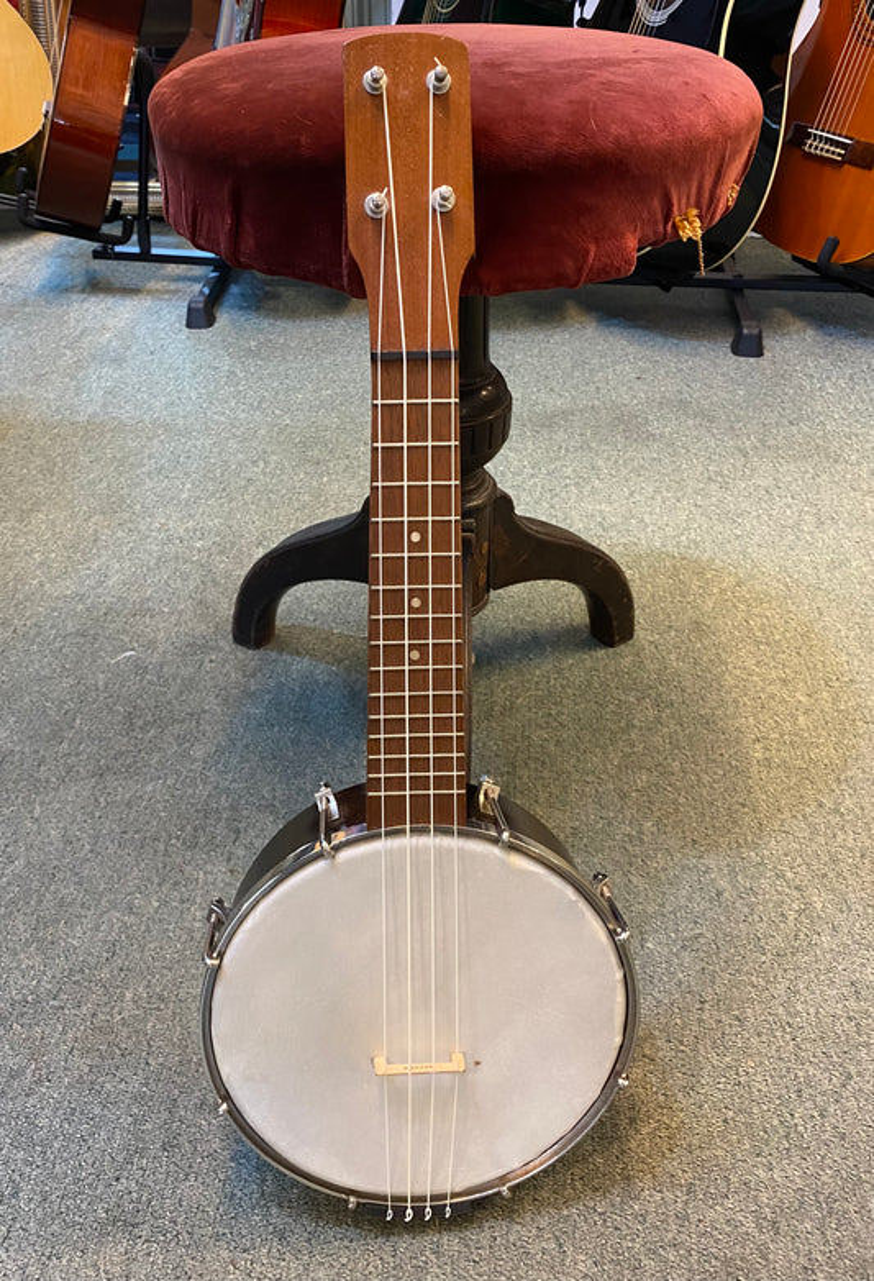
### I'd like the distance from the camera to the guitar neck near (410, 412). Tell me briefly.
Roughly 28.0in from the viewpoint.

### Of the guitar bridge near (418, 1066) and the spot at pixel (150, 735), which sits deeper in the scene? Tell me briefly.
The spot at pixel (150, 735) is the farther one.

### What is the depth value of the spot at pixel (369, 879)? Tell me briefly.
Estimated at 27.3in.

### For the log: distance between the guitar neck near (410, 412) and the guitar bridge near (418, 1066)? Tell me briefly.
I get 11.7in.

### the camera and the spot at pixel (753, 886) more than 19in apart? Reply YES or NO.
YES

